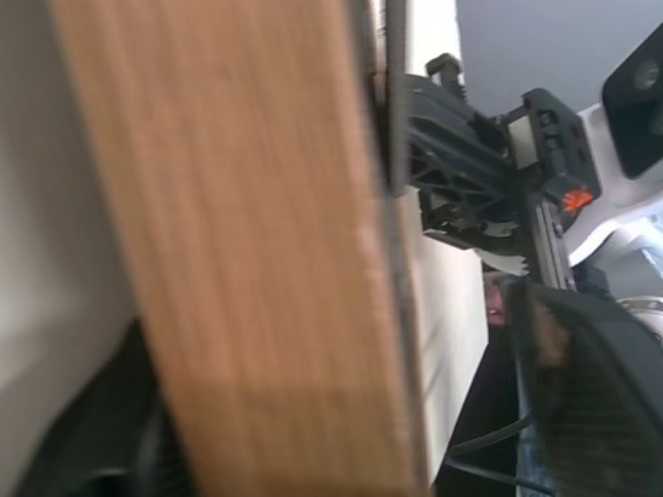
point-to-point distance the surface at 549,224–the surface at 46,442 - 6 inches
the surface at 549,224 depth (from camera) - 7 inches
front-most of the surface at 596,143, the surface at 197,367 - The surface at 197,367
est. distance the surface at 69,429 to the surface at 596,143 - 7 inches
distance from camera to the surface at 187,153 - 2 inches
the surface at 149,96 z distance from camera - 2 inches
